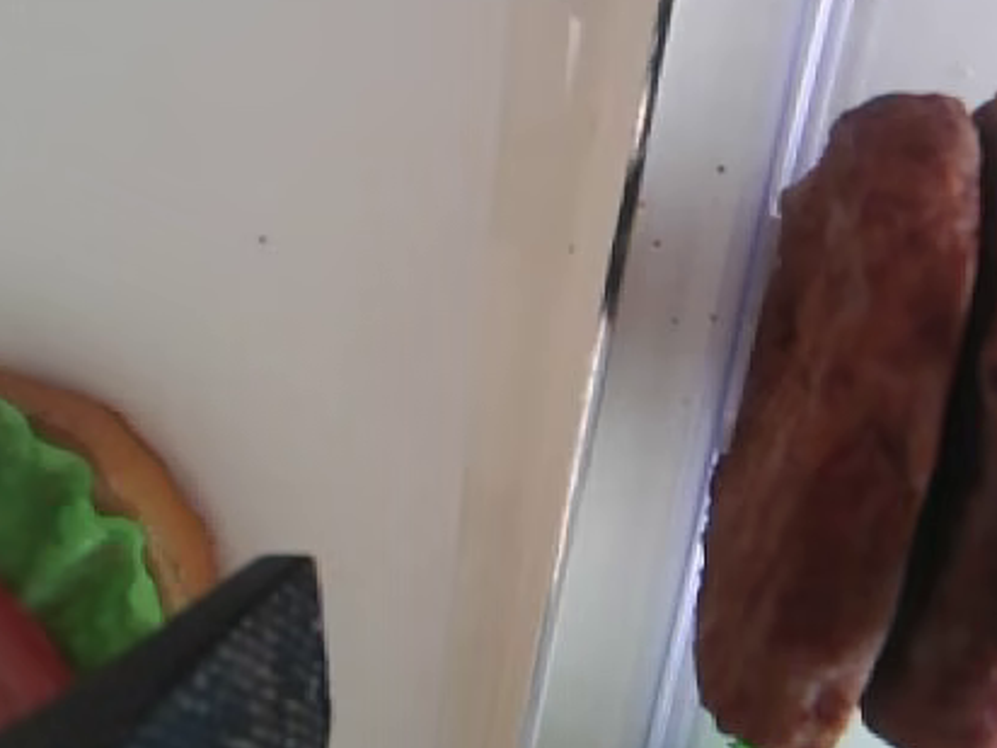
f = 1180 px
From the wrist cam's point of view, where is the meat patty at (x=823, y=470) relative to the gripper's aim, horizontally and vertically?

right: 1.7 centimetres, then up: 1.4 centimetres

how far till the fingertips are even with the meat patty at (x=823, y=470)

0.9 centimetres

